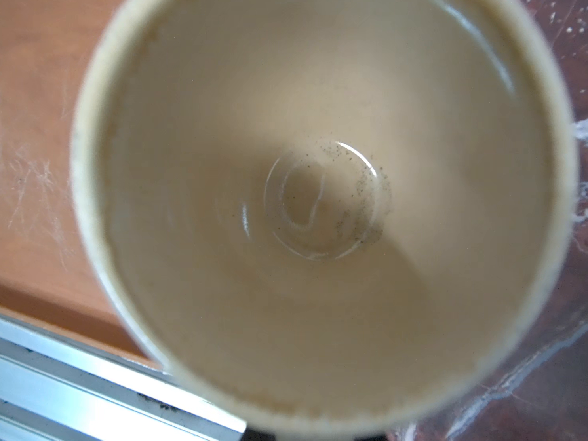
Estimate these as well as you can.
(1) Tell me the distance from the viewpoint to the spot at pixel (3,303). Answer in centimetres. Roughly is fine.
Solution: 15
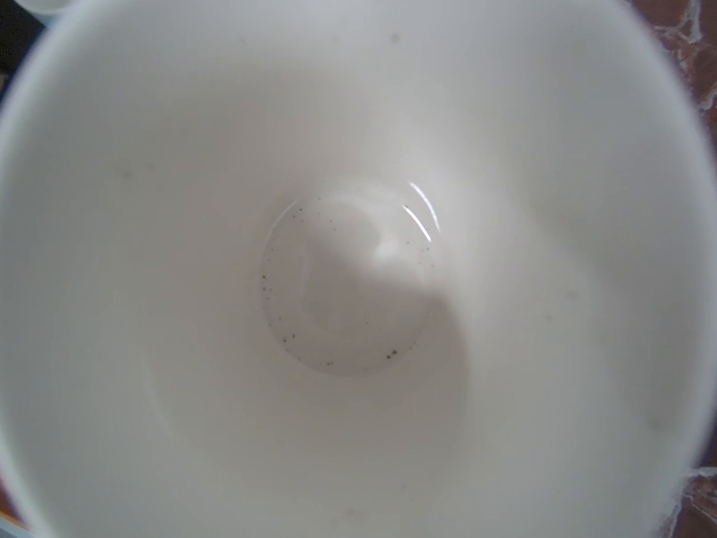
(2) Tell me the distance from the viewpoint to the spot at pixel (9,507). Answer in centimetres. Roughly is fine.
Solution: 22
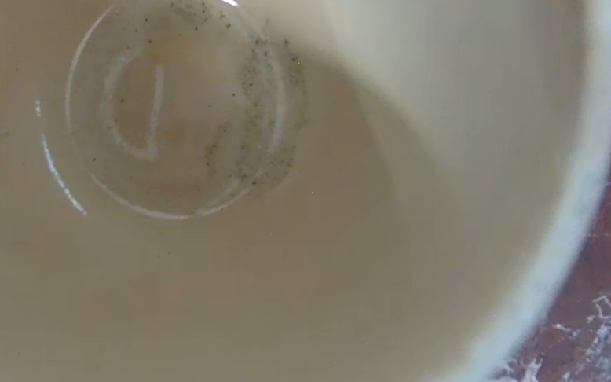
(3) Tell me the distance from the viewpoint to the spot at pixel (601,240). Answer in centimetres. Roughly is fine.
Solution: 25
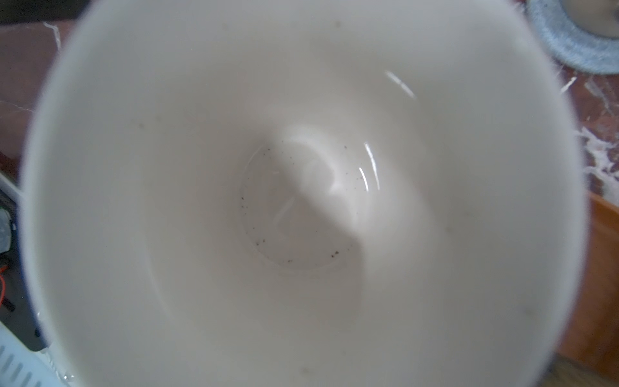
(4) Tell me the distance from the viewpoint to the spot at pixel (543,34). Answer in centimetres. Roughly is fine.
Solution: 15
